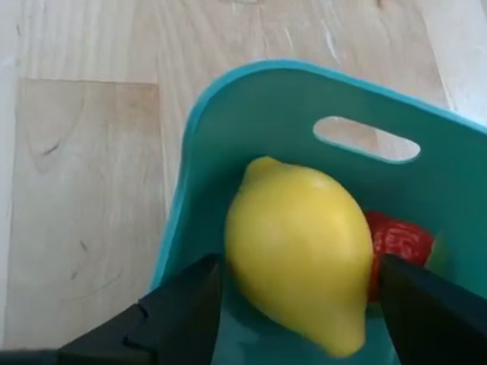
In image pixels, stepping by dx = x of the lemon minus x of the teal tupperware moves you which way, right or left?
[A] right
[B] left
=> [B] left
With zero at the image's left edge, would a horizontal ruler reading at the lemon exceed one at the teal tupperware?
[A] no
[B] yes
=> [A] no
